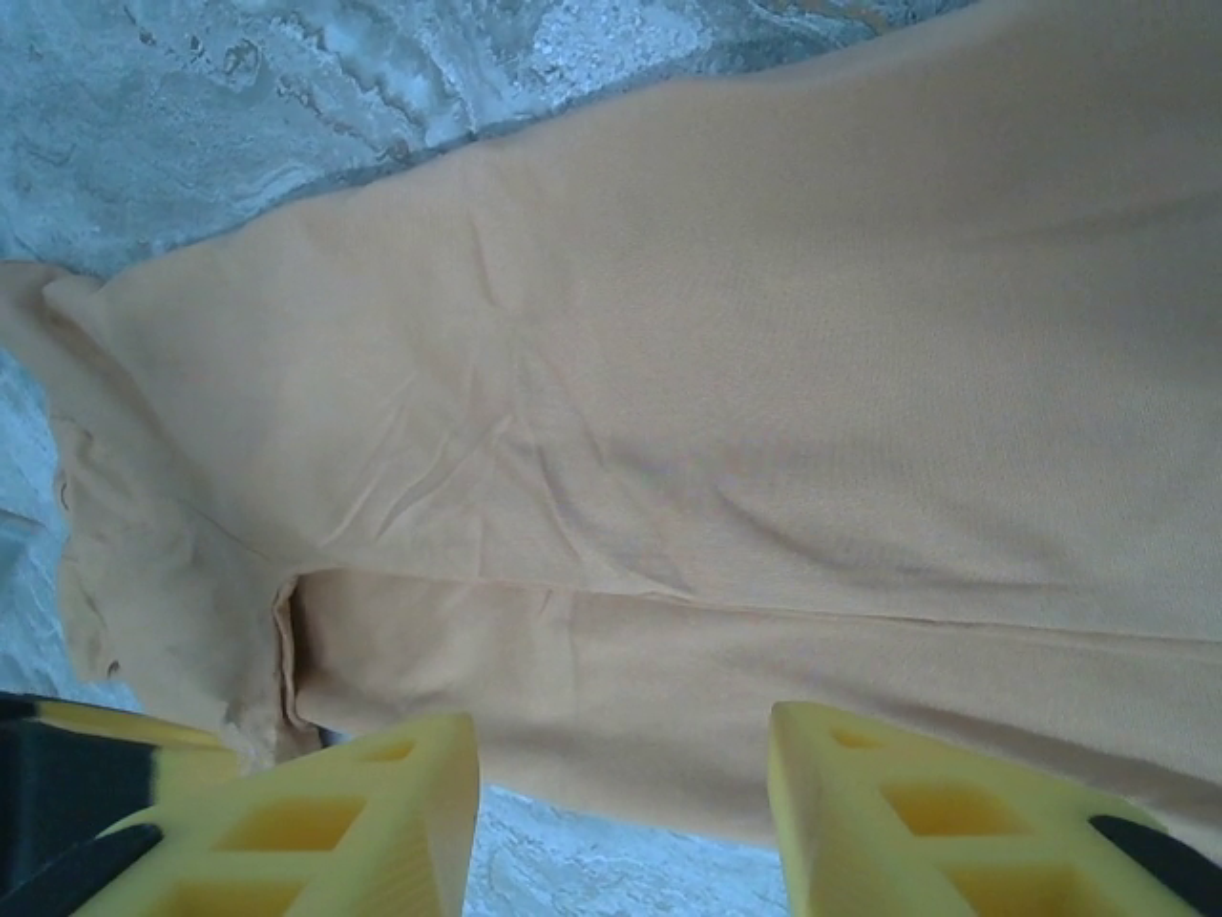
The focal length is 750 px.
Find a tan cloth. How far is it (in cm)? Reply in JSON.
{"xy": [690, 405], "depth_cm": 19.1}
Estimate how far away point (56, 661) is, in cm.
44.7
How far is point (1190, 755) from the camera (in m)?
0.145
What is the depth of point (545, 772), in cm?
24.1
